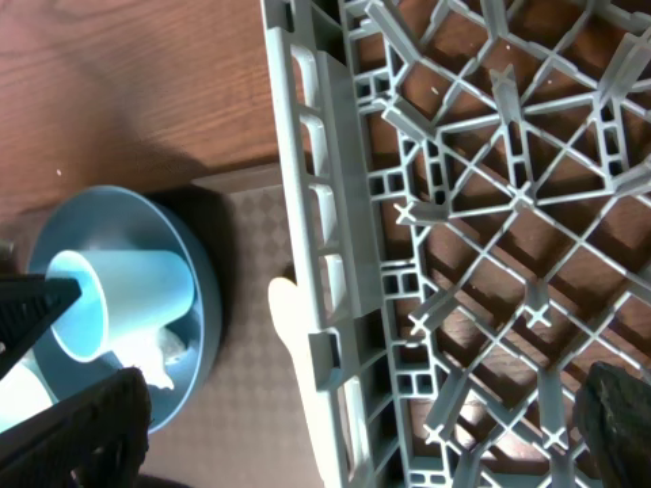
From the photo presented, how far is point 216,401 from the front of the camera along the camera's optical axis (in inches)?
14.97

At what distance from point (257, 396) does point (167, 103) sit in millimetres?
261

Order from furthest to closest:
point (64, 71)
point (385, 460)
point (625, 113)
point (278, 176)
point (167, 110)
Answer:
point (64, 71) > point (167, 110) > point (278, 176) > point (385, 460) > point (625, 113)

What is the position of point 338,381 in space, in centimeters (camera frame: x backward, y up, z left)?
(-23.0, -7.2, -0.7)

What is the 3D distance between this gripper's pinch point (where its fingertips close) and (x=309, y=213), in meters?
0.142

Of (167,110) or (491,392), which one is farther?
(167,110)

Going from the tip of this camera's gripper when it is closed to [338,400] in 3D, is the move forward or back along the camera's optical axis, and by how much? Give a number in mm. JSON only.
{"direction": "forward", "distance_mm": 140}

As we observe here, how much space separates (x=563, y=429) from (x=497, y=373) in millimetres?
98

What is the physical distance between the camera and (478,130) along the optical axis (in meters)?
0.267

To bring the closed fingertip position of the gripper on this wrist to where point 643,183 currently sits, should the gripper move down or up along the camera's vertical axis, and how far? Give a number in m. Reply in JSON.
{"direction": "up", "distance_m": 0.060}

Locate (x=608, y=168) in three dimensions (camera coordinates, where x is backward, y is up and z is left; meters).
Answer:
(-0.230, 0.041, -0.156)

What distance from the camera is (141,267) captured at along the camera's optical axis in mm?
322

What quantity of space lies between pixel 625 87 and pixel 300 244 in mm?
179

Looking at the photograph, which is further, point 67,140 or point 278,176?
point 67,140

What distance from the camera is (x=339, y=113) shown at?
27.3 centimetres

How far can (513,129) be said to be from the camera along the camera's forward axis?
25.5 cm

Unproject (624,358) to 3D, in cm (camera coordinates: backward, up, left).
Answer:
(-23.1, -6.3, -16.5)

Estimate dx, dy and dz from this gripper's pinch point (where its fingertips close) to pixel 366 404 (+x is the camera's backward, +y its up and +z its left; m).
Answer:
(-0.167, -0.062, -0.018)

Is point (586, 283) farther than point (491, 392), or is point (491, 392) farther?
point (491, 392)

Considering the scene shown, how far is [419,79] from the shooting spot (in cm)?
28.6

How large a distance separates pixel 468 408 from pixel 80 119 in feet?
1.421

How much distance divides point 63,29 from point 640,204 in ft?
1.707

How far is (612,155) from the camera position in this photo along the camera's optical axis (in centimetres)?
23.0

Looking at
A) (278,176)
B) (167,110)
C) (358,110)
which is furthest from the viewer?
(167,110)

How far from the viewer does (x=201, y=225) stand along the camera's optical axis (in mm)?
379

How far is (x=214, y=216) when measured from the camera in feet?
1.219

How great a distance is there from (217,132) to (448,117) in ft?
0.629
